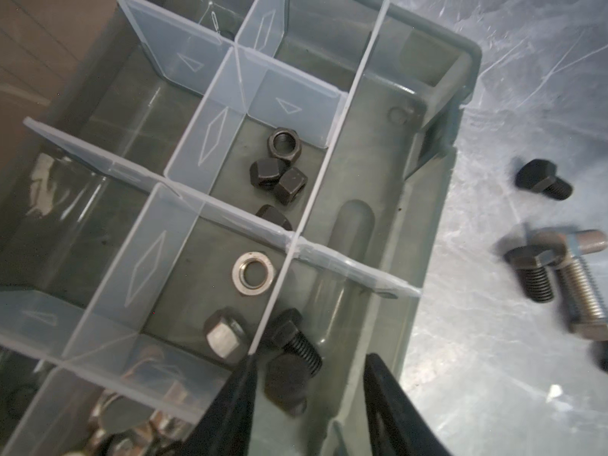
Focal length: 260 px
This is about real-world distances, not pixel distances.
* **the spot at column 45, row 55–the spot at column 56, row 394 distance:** 0.204 m
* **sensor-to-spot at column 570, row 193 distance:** 0.182 m
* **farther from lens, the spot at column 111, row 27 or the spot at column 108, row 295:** the spot at column 111, row 27
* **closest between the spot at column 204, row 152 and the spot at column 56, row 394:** the spot at column 56, row 394
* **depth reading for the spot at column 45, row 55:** 0.178 m
